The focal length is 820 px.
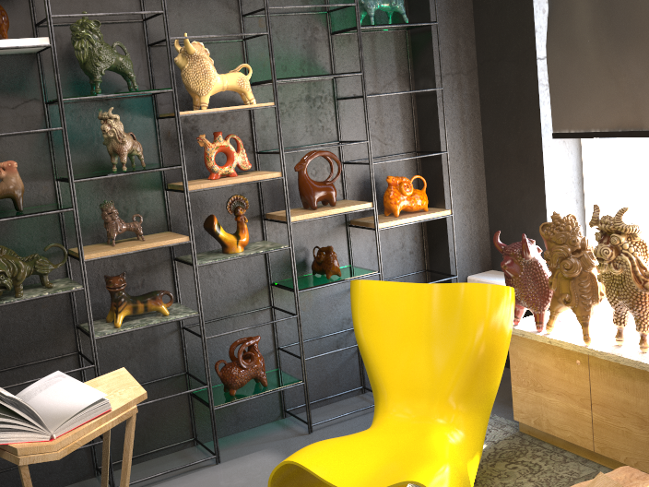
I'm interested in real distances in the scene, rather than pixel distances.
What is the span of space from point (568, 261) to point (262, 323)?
62.0 inches

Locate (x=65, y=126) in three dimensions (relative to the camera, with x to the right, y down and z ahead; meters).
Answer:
(-1.06, -0.48, 3.28)

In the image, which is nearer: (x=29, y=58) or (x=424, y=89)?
(x=29, y=58)

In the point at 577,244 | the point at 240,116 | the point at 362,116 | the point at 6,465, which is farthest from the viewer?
the point at 362,116

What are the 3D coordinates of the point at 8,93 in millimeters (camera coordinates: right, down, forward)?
(-1349, -639, 3397)

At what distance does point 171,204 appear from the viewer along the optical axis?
383 centimetres

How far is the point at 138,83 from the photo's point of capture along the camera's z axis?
3690 mm

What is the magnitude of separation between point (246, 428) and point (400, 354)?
1.30m

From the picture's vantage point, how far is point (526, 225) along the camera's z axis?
4.40 meters

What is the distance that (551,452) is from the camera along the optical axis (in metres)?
3.63

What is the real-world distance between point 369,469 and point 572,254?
124 cm

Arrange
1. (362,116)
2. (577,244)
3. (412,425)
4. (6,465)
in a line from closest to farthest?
(412,425) < (577,244) < (6,465) < (362,116)

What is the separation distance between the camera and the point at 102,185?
3.65 meters

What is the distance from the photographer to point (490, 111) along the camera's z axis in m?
4.47

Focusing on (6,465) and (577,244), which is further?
(6,465)

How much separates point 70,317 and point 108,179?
0.65 m

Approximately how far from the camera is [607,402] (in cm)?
334

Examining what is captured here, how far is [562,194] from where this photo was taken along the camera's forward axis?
431 cm

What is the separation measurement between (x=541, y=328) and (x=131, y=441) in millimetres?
1772

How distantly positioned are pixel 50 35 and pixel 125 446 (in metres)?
1.64

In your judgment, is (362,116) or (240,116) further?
(362,116)

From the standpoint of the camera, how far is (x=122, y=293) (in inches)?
140

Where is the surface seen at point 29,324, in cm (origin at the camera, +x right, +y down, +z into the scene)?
(-130, 36, 355)
